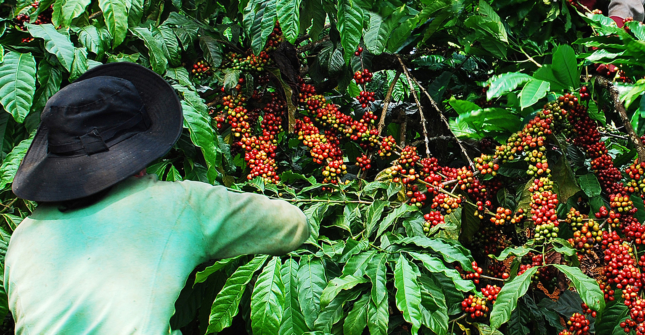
Query: length the black bucket hat please
Reply in plain English.
Result: Estimated 0.33m.
Query: What's the 3D distance the shirt sleeve near (246, 222) to the cluster of coffee berries near (593, 145)? Reply in plain English.
Result: Somewhere around 0.88m.
Query: How long does the hat brim measure from end to end? Reply in plain English.
Result: close to 0.33m
